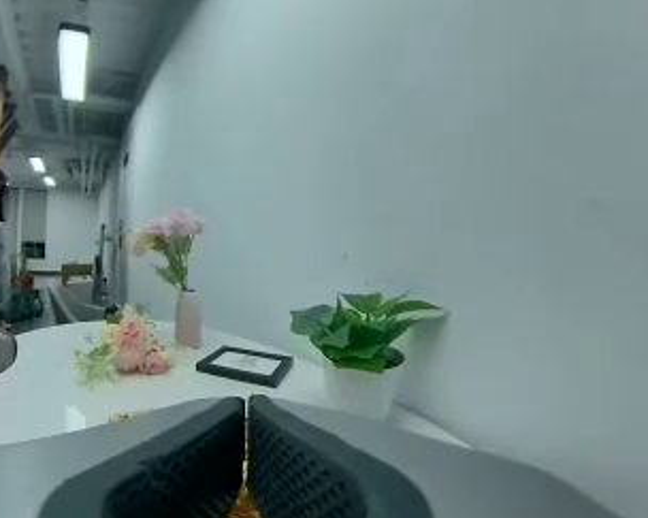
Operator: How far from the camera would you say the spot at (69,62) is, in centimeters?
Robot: ~167.8 cm
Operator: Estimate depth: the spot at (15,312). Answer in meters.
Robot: ~2.436 m
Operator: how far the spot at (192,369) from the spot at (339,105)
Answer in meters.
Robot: ~0.565 m
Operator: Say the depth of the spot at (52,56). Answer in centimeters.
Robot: ~197.7 cm
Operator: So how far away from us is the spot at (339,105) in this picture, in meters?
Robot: ~0.581 m
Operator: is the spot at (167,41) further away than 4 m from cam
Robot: no
